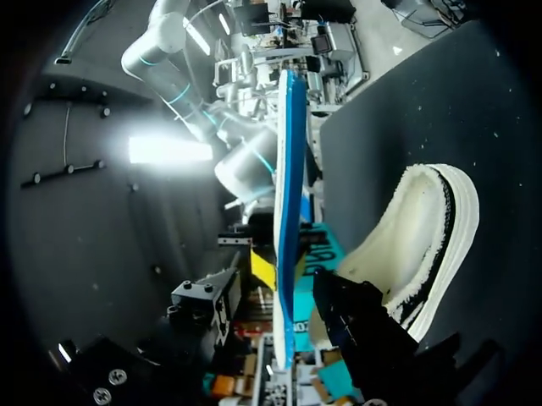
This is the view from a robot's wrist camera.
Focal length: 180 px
depth at the surface at (354, 176): 0.362 meters.
depth at the surface at (371, 77): 1.134 meters.
depth at the surface at (136, 146): 1.434 meters.
depth at the surface at (243, 78): 1.398 meters.
